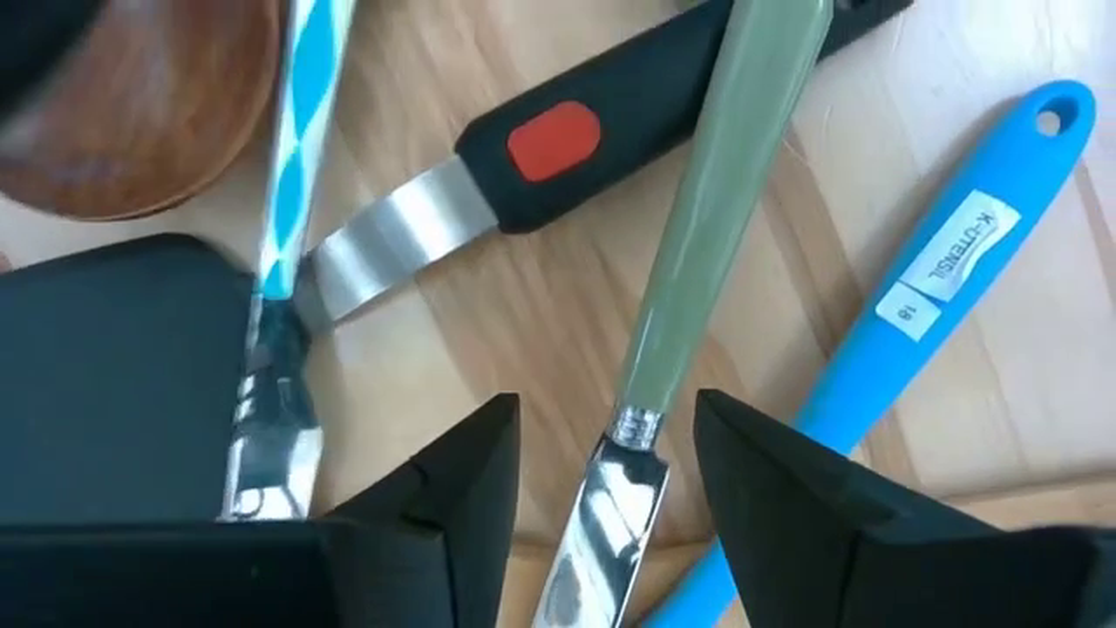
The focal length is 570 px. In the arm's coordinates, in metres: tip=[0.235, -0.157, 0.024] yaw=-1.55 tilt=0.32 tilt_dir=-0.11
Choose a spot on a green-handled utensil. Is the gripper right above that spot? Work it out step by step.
Green-handled utensil: at (724, 192)
Where the gripper would land: (594, 387)
Error right in the image ≈ 0.026 m
Error up in the image ≈ 0.045 m
Image right, in the arm's axes = (cos(yaw), sin(yaw)) = (cos(-1.55), sin(-1.55)) = (0.021, -1.000)
Image up, in the arm's axes = (-sin(yaw), cos(yaw)) = (1.000, 0.021)
Move = error right × image right + error up × image up = 0.026 × (0.021, -1.000) + 0.045 × (1.000, 0.021) = (0.046, -0.025) m
Target = tip + move = (0.235, -0.157) + (0.046, -0.025) = (0.281, -0.182) m
Length of the move = √(0.046² + (-0.025)²) = 0.052 m
Lined up (within 0.02 m)? 0.052 ≥ 0.02, so no
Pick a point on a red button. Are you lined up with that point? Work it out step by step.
Red button: at (558, 140)
Where the gripper would land: (594, 387)
Error right in the image ≈ -0.010 m
Error up in the image ≈ 0.056 m
Image right, in the arm's axes = (cos(yaw), sin(yaw)) = (cos(-1.55), sin(-1.55)) = (0.021, -1.000)
Image up, in the arm's axes = (-sin(yaw), cos(yaw)) = (1.000, 0.021)
Move = error right × image right + error up × image up = -0.010 × (0.021, -1.000) + 0.056 × (1.000, 0.021) = (0.056, 0.011) m
Target = tip + move = (0.235, -0.157) + (0.056, 0.011) = (0.291, -0.146) m
Length of the move = √(0.056² + 0.011²) = 0.057 m
Lined up (within 0.02 m)? 0.057 ≥ 0.02, so no
